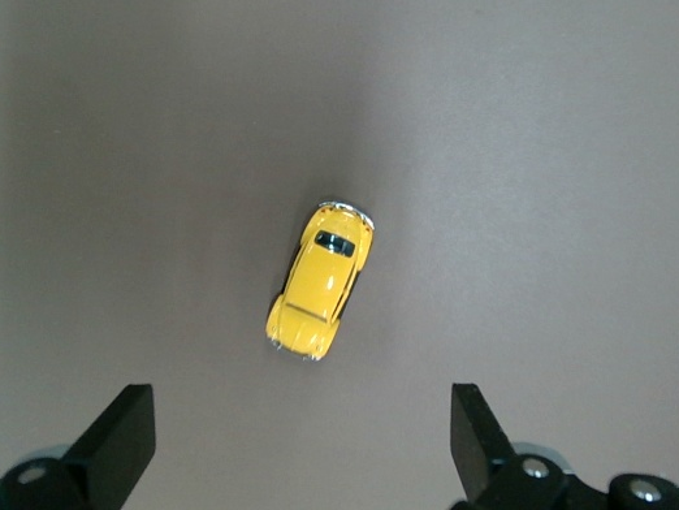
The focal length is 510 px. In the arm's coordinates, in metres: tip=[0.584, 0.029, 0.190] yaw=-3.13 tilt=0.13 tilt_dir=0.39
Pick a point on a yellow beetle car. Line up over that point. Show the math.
Yellow beetle car: at (336, 242)
Going straight down, the gripper lands at: (349, 267)
Error right in the image ~ -0.009 m
Error up in the image ~ 0.015 m
Image right, in the arm's axes = (cos(yaw), sin(yaw)) = (cos(-3.13), sin(-3.13)) = (-1.000, -0.012)
Image up, in the arm's axes = (-sin(yaw), cos(yaw)) = (0.012, -1.000)
Move = error right * image right + error up * image up = -0.009 * (-1.000, -0.012) + 0.015 * (0.012, -1.000) = (0.009, -0.015) m
Target = tip + move = (0.584, 0.029) + (0.009, -0.015) = (0.593, 0.014) m
Distance to move = sqrt(0.009**2 + (-0.015)**2) = 0.017 m
Lined up before the move (within 0.02 m)? 0.017 < 0.02, so yes
